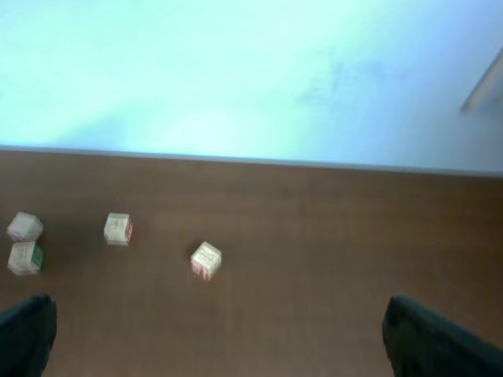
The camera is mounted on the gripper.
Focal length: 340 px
Gripper needs to go left or right to reach the block at pixel (205, 258)?
=> Left
if the hand moves 20 cm straight ahead, does it still fall short of the block at pixel (205, 258)
Write 1 for yes and 0 for no.
=> 1
